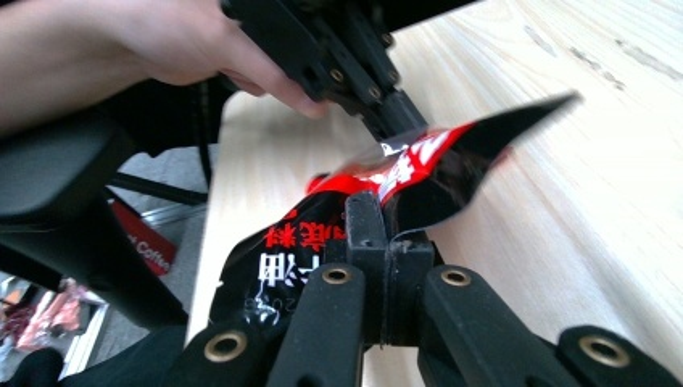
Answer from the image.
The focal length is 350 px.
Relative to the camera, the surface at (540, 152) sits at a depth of 18.7 cm.
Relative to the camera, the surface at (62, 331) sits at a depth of 96.3 cm.
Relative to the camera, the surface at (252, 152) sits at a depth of 26.7 cm.
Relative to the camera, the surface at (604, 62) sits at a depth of 21.4 cm.
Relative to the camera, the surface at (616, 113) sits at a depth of 18.7 cm.
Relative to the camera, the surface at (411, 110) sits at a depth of 18.2 cm.
